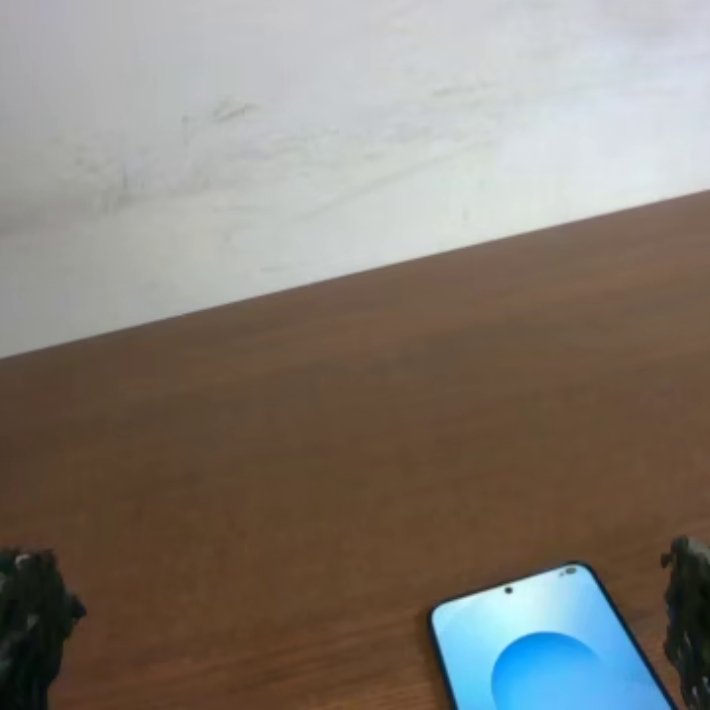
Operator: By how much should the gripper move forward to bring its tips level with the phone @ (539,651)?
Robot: 104 millimetres.
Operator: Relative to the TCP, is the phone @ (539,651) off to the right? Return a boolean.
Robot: True
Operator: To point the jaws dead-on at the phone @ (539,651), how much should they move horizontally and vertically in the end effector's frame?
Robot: Right 66 millimetres, down 144 millimetres.
